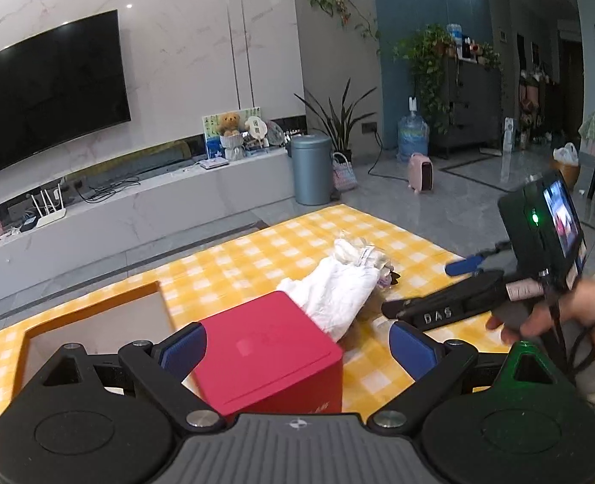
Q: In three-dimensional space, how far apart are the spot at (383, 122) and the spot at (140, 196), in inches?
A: That's roughly 77.7 inches.
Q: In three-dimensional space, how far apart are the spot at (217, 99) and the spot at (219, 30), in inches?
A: That's roughly 18.0 inches.
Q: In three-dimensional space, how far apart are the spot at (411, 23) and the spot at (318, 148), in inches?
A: That's roughly 69.4 inches.
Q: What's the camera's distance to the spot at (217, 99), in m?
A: Looks like 1.792 metres.
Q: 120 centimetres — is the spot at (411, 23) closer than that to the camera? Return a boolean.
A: False
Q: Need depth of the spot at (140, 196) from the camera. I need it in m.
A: It's 1.546 metres away.
